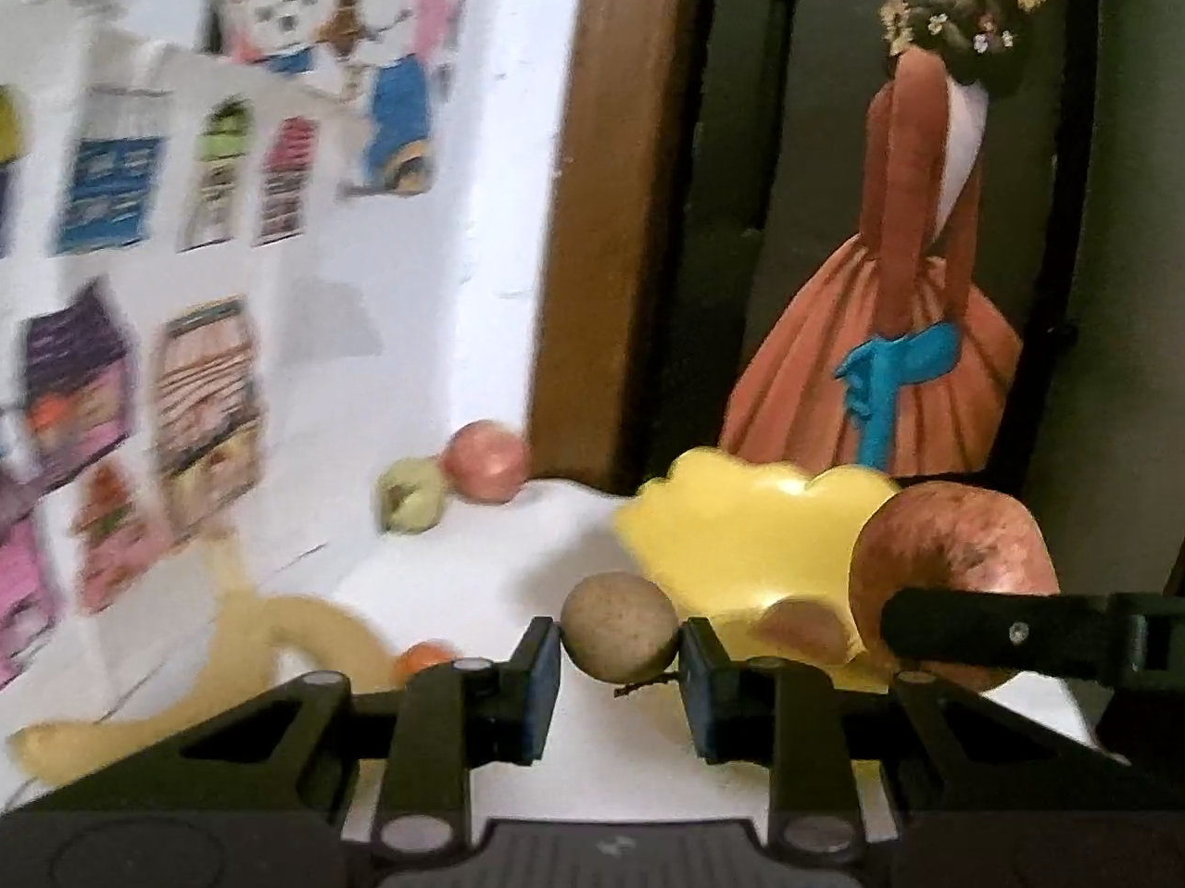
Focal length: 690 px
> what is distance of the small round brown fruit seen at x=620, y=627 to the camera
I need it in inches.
about 5 in
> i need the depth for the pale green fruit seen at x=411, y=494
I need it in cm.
about 45 cm
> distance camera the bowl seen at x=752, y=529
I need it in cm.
about 40 cm
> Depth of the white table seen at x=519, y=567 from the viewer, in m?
about 0.45 m
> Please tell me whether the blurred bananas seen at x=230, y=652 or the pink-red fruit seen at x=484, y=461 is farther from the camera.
the pink-red fruit
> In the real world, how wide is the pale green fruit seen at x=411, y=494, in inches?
about 2 in
